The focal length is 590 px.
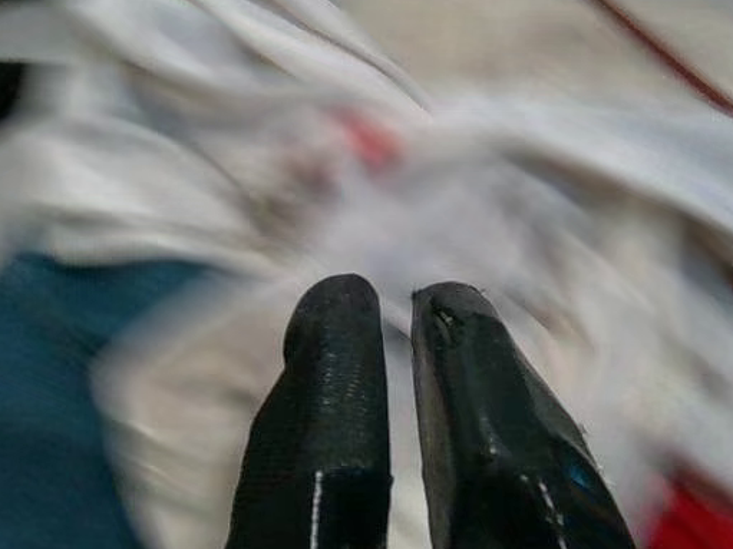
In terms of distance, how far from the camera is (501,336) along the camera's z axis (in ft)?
0.25

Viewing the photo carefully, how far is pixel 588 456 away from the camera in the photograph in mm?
65

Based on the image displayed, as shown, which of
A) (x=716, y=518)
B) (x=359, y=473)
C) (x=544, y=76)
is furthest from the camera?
(x=544, y=76)

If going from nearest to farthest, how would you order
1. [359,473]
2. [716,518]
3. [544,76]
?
[359,473] < [716,518] < [544,76]

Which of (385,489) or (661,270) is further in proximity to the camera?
(661,270)

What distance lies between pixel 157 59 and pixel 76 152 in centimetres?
4.2

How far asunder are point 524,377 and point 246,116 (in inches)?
6.60

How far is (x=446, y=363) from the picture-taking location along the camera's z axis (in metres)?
0.07

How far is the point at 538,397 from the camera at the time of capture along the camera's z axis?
6.8 centimetres

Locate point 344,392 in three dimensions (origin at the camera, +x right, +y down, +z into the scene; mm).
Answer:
(-2, 13, 67)

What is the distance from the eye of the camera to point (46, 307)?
184 millimetres

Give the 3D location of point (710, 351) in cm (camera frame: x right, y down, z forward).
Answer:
(11.4, 2.6, 19.8)

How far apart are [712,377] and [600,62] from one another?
0.605 feet

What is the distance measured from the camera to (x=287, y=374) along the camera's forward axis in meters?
0.07

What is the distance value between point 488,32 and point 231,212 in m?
0.24

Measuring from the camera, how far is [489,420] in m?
0.06

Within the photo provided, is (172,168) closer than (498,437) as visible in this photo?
No

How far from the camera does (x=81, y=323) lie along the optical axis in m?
0.18

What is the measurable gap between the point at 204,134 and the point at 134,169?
0.091 feet

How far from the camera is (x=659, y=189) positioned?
19.2cm

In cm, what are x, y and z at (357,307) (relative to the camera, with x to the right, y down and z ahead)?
(-0.1, 0.5, 8.5)

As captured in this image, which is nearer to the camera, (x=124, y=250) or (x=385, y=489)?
(x=385, y=489)

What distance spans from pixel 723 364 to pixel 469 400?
0.17 metres
